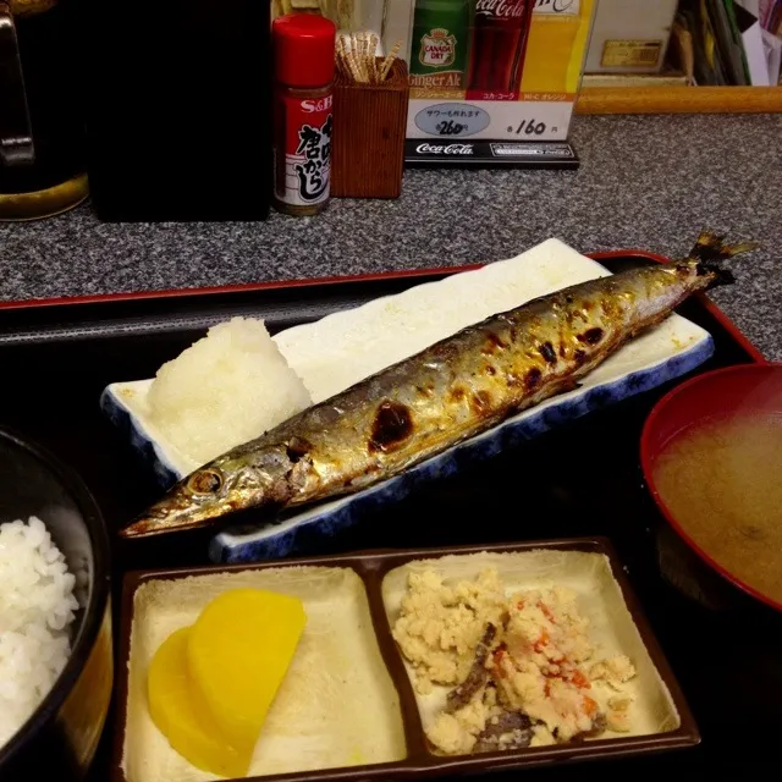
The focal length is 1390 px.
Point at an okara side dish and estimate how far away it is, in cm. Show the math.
Location: (508, 664)
Edges: (398, 617), (628, 720)
Span in pixels = sqrt((628 - 398)**2 + (720 - 617)**2) = 252 px
True span ~ 8.3 cm
Distance from the camera = focal length * true span / span in pixels = 1390 * 8.3 / 252 = 45.8 cm
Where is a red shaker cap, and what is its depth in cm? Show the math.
Location: (303, 50)
Edges: (299, 14), (307, 87)
Span in pixels = sqrt((307 - 299)**2 + (87 - 14)**2) = 73 px
True span ~ 3.4 cm
Distance from the camera = focal length * true span / span in pixels = 1390 * 3.4 / 73 = 64.7 cm
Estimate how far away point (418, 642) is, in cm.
46.8
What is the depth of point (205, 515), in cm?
48.5
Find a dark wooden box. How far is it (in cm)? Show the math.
Location: (369, 136)
Edges: (361, 197), (396, 60)
Span in pixels = sqrt((396 - 361)**2 + (197 - 60)**2) = 141 px
True span ~ 7.1 cm
Distance from the camera = focal length * true span / span in pixels = 1390 * 7.1 / 141 = 70.0 cm
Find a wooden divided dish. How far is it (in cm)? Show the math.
Location: (367, 666)
Edges: (122, 676), (660, 651)
Span in pixels = sqrt((660 - 122)**2 + (676 - 651)**2) = 539 px
True span ~ 17.9 cm
Distance from the camera = focal length * true span / span in pixels = 1390 * 17.9 / 539 = 46.2 cm
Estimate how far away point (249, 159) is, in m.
0.659
